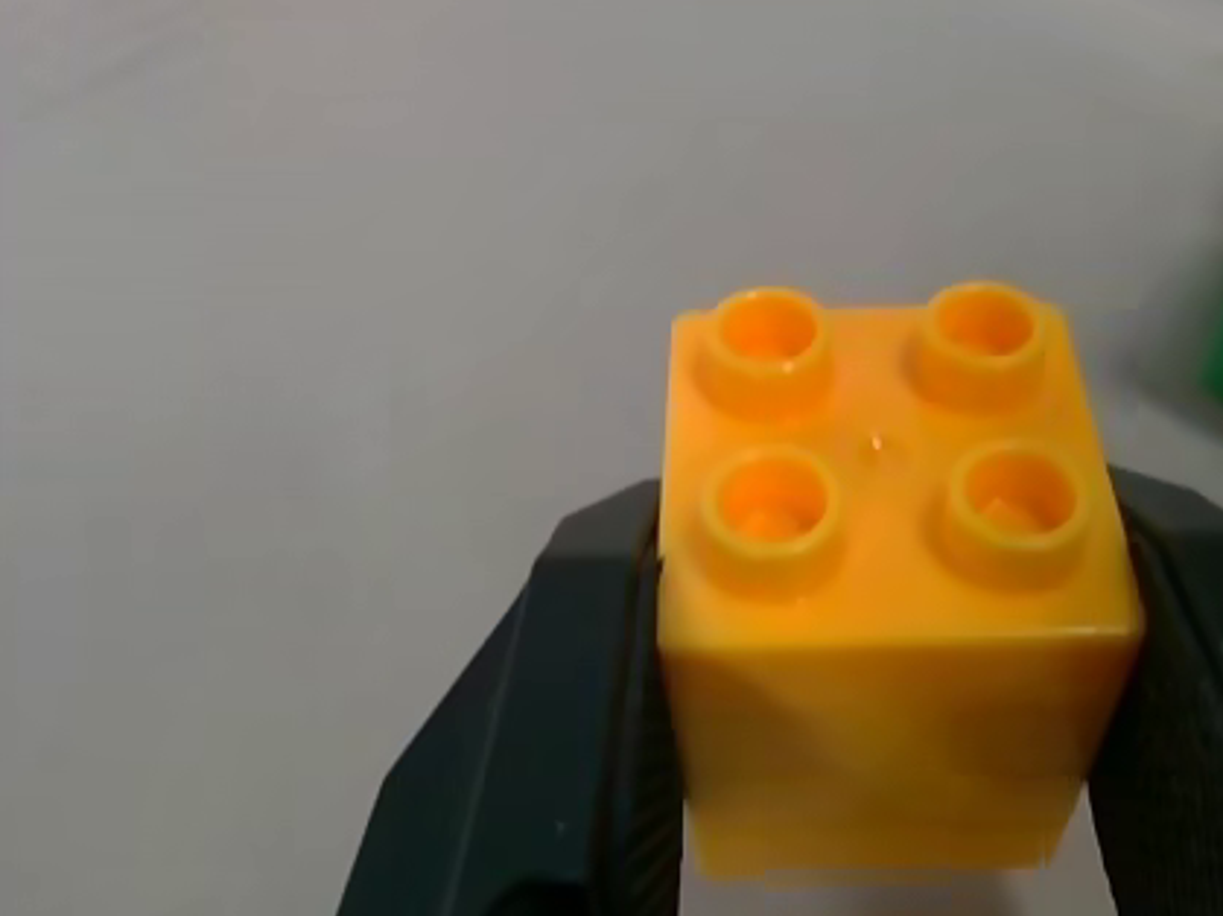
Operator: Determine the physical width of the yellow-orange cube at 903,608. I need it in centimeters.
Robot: 3.1 cm
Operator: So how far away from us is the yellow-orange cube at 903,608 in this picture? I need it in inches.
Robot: 2.9 in
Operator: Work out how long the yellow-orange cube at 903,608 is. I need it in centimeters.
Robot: 4.6 cm
